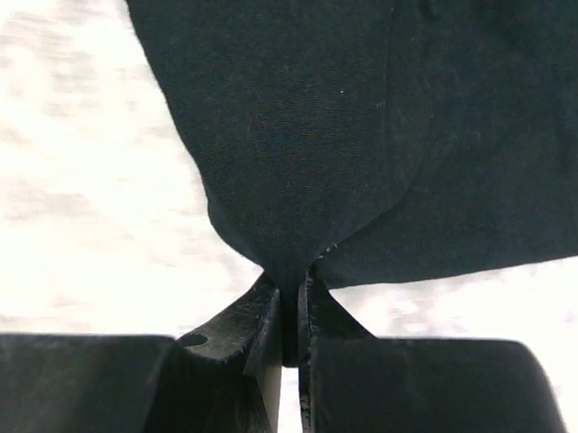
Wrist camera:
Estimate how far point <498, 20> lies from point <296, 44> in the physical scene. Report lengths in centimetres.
Looks like 10.1 centimetres.
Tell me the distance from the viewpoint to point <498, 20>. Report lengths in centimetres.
It's roughly 18.5 centimetres from the lens.
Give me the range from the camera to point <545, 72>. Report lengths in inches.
Roughly 7.6 inches from the viewpoint.
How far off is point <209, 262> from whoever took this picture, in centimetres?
Its depth is about 22.4 centimetres.
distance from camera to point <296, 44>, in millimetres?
Maybe 172 millimetres.
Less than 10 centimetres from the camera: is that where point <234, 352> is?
Yes.
